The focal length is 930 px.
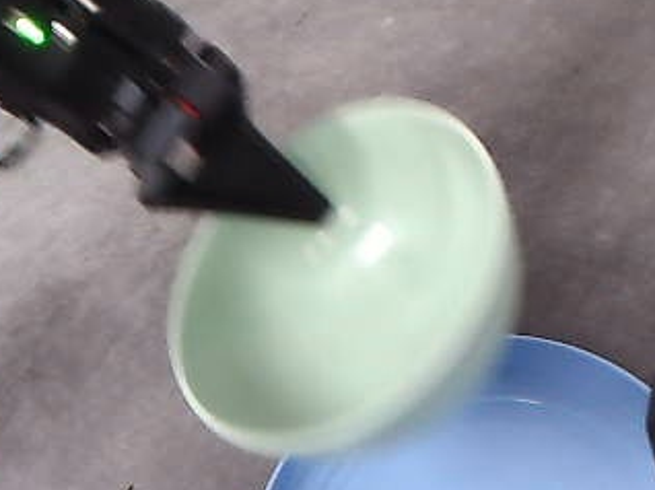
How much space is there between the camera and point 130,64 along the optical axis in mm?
331

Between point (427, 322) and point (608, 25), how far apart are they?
0.291 meters

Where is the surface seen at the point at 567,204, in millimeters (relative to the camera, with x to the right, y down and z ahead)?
(128, -22, 498)

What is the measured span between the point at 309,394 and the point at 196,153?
0.109m

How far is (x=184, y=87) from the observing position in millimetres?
330

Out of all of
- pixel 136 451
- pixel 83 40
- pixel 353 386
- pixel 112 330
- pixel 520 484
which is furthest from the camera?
pixel 112 330

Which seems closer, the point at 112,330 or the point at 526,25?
the point at 112,330

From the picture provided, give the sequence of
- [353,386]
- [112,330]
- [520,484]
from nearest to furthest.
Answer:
[353,386], [520,484], [112,330]

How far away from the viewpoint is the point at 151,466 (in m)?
0.487

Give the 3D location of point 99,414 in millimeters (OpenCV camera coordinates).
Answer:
(-126, 94, 521)

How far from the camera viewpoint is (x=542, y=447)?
41.7cm

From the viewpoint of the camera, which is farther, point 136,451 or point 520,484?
point 136,451

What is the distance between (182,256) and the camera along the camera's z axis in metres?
0.578

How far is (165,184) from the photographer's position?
34.3cm

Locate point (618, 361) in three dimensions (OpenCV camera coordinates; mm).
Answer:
(133, 53, 433)

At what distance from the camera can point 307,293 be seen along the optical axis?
1.318ft

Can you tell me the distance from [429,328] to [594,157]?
0.625 ft

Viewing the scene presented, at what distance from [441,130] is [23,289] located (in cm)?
35.7

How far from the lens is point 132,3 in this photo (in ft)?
1.084

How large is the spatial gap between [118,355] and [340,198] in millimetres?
212

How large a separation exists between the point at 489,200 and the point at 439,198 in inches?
1.51

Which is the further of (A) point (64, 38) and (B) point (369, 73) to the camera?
(B) point (369, 73)

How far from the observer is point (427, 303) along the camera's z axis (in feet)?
1.252
